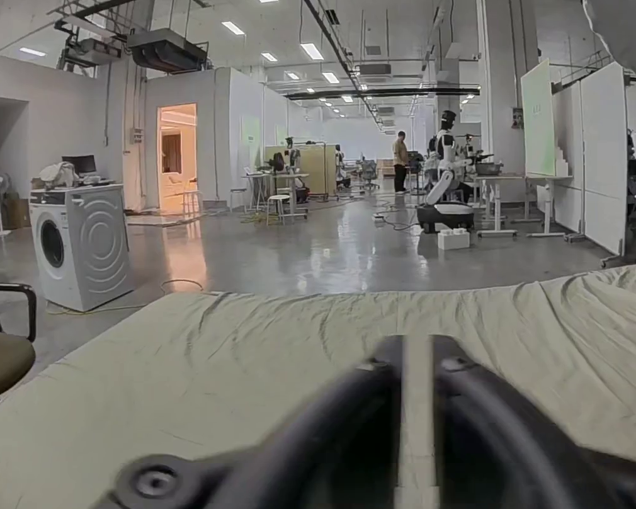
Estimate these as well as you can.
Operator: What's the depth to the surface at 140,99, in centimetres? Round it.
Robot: 689 cm
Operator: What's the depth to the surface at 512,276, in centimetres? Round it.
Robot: 257 cm
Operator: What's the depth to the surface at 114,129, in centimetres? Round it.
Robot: 662 cm
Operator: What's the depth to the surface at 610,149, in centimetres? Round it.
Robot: 229 cm
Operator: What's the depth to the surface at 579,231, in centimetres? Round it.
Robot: 317 cm
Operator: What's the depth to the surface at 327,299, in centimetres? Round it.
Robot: 127 cm
